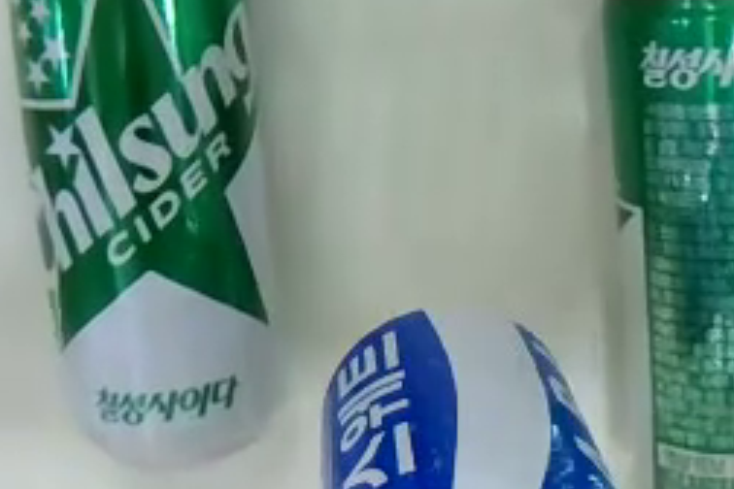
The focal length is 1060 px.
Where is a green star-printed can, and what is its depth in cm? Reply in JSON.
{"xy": [141, 158], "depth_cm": 20.3}
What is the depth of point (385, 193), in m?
0.263
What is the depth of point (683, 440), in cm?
24.8
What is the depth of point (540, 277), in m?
0.275
